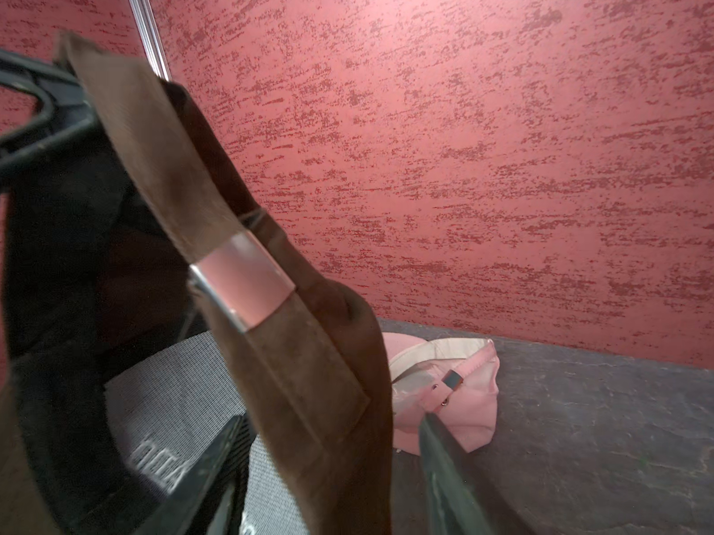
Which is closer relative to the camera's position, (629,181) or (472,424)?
(472,424)

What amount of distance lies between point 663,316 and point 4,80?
0.675 metres

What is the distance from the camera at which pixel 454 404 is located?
1.209 feet

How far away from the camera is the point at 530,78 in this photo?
0.425m

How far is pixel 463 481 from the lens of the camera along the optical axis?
73mm

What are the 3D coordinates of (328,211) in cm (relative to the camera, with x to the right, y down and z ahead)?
(-6.7, -11.9, 67.2)

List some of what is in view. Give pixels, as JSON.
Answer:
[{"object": "strap", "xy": [168, 152]}, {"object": "metal buckle", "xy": [242, 277]}]

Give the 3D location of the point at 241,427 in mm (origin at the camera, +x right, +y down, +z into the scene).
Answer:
(-32, 42, 82)

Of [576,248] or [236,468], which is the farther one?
[576,248]

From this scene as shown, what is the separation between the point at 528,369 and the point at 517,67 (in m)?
0.422

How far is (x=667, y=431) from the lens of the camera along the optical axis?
39.8cm

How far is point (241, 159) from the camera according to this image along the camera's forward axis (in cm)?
74.2

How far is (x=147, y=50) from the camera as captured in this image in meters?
0.716

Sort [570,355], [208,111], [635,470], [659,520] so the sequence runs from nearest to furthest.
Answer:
[659,520] < [635,470] < [570,355] < [208,111]

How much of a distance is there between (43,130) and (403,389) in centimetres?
49.7

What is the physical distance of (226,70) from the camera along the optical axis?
2.157 feet

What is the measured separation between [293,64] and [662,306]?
27.80 inches

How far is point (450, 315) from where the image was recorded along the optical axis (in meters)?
0.630
